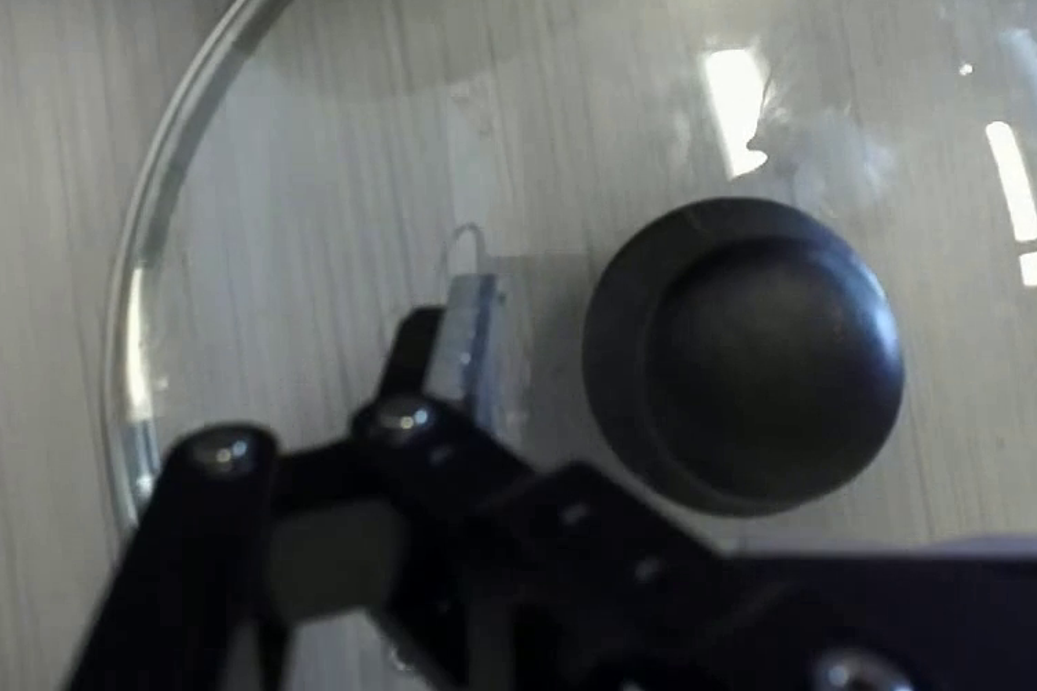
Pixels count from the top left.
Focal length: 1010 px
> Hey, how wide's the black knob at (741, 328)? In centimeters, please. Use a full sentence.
The width across the black knob at (741, 328) works out to 5.7 centimeters.
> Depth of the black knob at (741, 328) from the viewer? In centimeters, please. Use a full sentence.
The black knob at (741, 328) lies at roughly 17.6 centimeters from the camera.
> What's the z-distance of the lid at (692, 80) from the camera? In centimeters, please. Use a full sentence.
From the viewpoint of this photo, the lid at (692, 80) is 23.3 centimeters away.
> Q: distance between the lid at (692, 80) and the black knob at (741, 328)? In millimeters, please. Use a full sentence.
A straight line from the lid at (692, 80) to the black knob at (741, 328) would be 76 millimeters long.
